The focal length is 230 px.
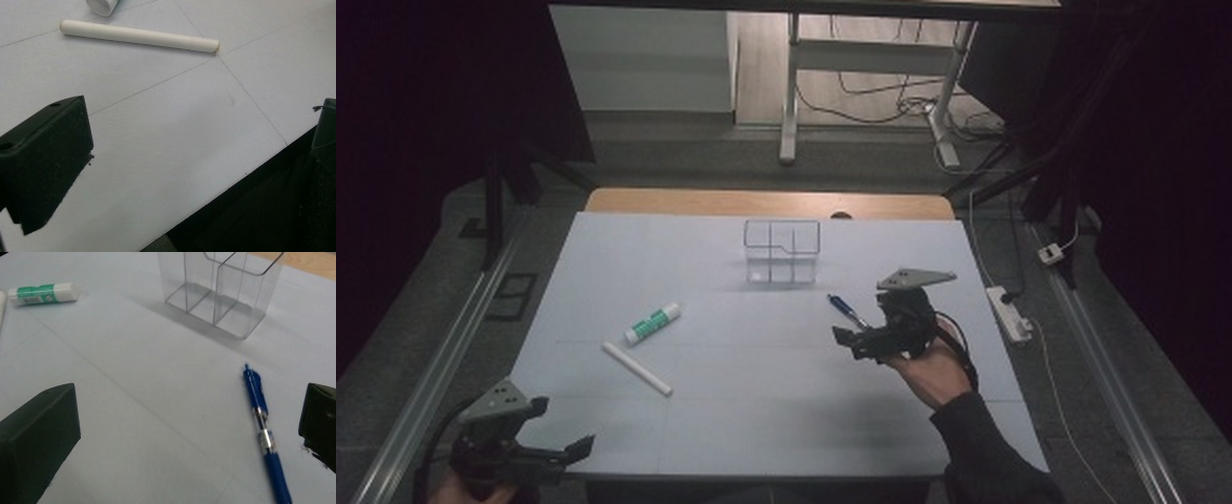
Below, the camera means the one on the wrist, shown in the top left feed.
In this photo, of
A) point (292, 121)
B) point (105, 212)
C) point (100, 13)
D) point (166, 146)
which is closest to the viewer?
point (105, 212)

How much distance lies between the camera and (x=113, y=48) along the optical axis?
0.215m

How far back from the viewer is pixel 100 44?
21.5 centimetres

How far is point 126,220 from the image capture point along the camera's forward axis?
0.525 ft

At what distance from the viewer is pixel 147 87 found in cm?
20.3

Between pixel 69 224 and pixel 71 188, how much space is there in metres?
0.024

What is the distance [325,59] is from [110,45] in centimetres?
23.0

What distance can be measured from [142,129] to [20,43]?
132 millimetres

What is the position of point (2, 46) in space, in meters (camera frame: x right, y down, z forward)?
(-0.139, -0.067, 0.204)

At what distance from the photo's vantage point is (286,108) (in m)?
0.209

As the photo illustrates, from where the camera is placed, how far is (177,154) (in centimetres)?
18.2

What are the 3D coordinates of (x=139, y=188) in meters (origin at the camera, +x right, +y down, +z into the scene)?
(-0.020, 0.046, 0.169)

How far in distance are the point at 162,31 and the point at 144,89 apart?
0.229 ft

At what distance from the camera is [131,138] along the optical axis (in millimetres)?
183

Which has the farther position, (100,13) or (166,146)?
(100,13)

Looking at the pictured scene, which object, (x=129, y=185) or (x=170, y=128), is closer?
(x=129, y=185)

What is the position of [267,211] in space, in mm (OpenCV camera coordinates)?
(102, 88, 226)

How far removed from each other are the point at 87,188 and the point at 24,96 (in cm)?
9.1

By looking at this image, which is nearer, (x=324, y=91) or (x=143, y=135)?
(x=143, y=135)

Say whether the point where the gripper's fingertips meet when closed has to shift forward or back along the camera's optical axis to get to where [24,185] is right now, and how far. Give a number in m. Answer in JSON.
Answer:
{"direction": "back", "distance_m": 0.045}

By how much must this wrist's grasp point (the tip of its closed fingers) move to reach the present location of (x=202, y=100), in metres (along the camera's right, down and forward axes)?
(0.017, -0.019, 0.096)

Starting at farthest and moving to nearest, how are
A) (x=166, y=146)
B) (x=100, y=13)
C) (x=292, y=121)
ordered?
(x=100, y=13)
(x=292, y=121)
(x=166, y=146)

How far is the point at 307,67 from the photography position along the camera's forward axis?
0.232 metres

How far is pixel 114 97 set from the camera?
0.196 metres

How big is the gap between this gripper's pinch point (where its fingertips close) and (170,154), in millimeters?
80

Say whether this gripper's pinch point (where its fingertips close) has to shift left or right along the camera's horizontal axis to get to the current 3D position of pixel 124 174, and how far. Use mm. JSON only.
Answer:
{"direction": "left", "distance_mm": 46}
